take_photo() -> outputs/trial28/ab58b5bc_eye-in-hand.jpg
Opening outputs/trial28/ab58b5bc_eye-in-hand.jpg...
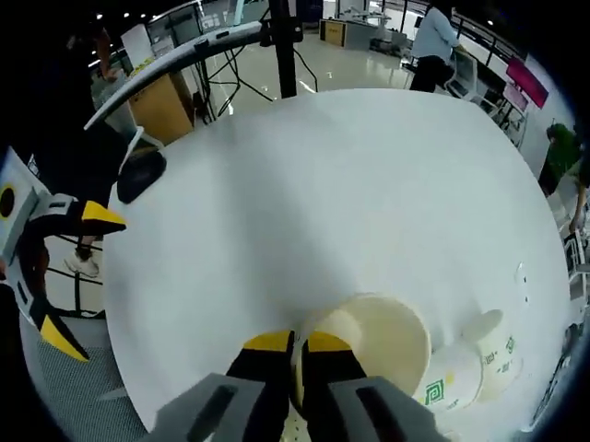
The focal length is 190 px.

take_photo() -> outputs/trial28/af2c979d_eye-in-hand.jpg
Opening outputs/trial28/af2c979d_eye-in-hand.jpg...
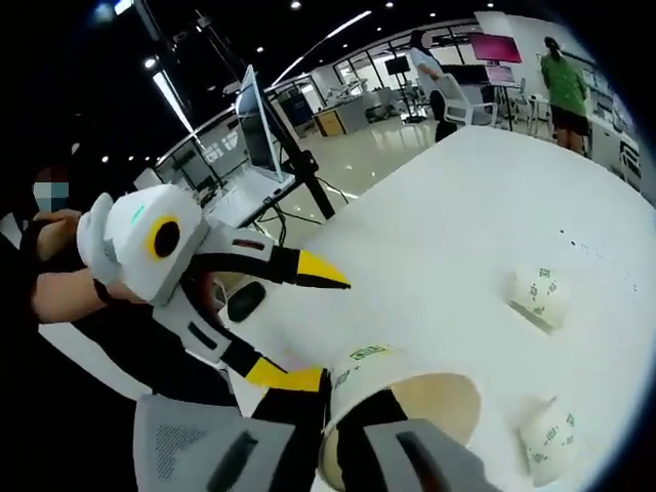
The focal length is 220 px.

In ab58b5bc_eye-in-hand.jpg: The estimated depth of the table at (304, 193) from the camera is 19.7cm.
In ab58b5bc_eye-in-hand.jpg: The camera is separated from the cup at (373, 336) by 11.2cm.
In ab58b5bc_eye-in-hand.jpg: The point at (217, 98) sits 143.1cm from the camera.
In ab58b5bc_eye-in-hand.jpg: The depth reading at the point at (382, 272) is 16.1cm.
